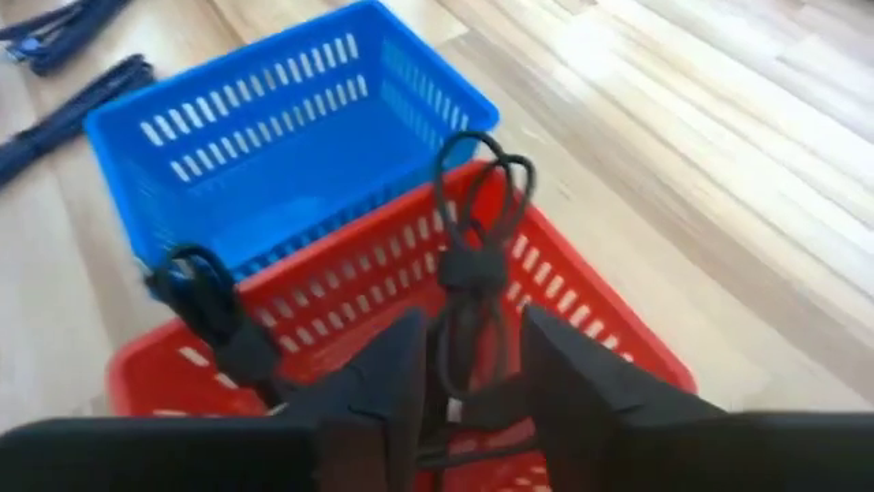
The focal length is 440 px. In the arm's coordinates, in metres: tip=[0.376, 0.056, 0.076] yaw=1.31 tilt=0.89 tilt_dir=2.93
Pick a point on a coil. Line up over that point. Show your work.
Coil: at (474, 343)
Where the gripper would land: (472, 372)
Error right in the image ≈ 0.001 m
Error up in the image ≈ 0.009 m
Image right, in the arm's axes = (cos(yaw), sin(yaw)) = (cos(1.31), sin(1.31)) = (0.258, 0.966)
Image up, in the arm's axes = (-sin(yaw), cos(yaw)) = (-0.966, 0.258)
Move = error right × image right + error up × image up = 0.001 × (0.258, 0.966) + 0.009 × (-0.966, 0.258) = (-0.008, 0.003) m
Goal = tip + move = (0.376, 0.056) + (-0.008, 0.003) = (0.368, 0.059) m
Length of the move = √((-0.008)² + 0.003²) = 0.009 m
Lined up to begin with (within 0.02 m)? 0.009 < 0.02, so yes
